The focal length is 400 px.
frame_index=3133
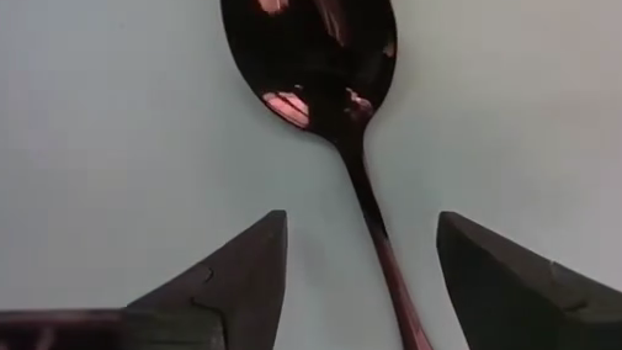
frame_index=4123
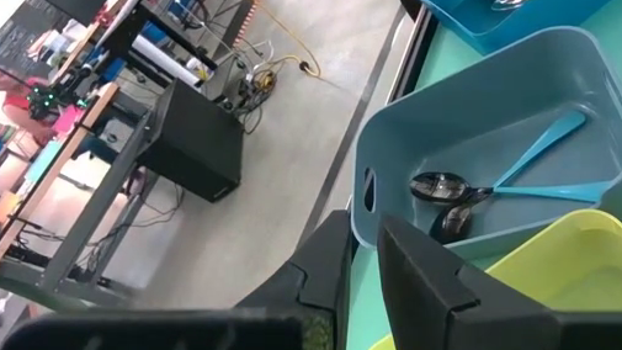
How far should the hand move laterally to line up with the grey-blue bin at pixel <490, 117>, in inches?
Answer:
Maybe 5.5 inches right.
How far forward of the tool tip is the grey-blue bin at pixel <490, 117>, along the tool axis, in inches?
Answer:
10.3 inches from the fingertips.
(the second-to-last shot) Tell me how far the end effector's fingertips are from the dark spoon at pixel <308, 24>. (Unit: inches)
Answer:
2.2 inches.
